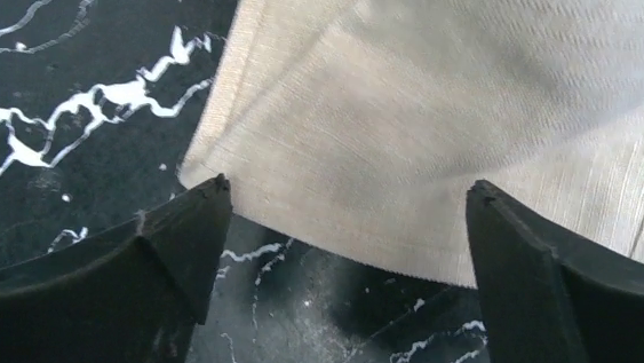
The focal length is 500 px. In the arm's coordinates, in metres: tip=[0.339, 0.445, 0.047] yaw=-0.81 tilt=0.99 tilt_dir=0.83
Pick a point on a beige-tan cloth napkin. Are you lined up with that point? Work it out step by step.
Beige-tan cloth napkin: at (509, 5)
Where the gripper would land if lowered vertically: (352, 189)
Gap right in the picture ~ 0.046 m
Gap up in the picture ~ 0.047 m
Picture right, in the arm's axes = (cos(yaw), sin(yaw)) = (cos(-0.81), sin(-0.81)) = (0.689, -0.724)
Picture up, in the arm's axes = (-sin(yaw), cos(yaw)) = (0.724, 0.689)
Move = gap right * picture right + gap up * picture up = 0.046 * (0.689, -0.724) + 0.047 * (0.724, 0.689) = (0.066, -0.001) m
Target = tip + move = (0.339, 0.445) + (0.066, -0.001) = (0.405, 0.444) m
Length of the move = sqrt(0.066**2 + (-0.001)**2) = 0.066 m
Lined up (within 0.02 m)? 0.066 >= 0.02, so no
